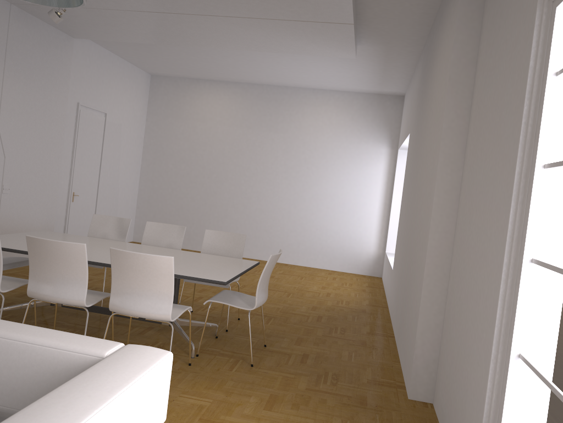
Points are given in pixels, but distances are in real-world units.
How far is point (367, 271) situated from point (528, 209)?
7491mm

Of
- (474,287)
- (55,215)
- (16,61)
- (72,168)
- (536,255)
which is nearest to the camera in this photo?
(536,255)

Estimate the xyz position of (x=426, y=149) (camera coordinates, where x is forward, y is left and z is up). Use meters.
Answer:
(4.56, -1.36, 0.48)

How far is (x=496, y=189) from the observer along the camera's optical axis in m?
2.63

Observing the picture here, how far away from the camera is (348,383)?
12.7ft

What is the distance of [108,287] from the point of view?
6.06 m

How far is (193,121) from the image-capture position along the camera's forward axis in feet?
32.9

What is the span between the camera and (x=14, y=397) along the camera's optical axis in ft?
5.46

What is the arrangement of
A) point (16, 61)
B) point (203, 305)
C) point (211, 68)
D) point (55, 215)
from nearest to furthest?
point (203, 305), point (16, 61), point (55, 215), point (211, 68)

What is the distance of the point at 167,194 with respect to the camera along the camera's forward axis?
33.2 feet

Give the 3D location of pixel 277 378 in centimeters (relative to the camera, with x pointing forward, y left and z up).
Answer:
(381, 3, -138)

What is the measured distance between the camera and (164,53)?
8.24m

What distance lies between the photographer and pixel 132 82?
9.46m

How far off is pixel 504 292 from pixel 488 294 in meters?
0.35

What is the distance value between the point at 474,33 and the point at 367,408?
9.30 feet

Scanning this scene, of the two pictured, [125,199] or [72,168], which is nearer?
[72,168]

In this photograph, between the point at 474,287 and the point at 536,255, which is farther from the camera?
the point at 474,287

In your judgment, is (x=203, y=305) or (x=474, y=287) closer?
(x=474, y=287)

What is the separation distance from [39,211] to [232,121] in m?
4.21

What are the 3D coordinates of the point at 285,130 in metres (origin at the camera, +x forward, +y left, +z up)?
(9.70, -0.08, 1.40)

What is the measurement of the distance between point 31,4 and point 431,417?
6.17 m

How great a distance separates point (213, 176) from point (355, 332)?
5451 millimetres

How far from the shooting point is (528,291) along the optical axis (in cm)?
209
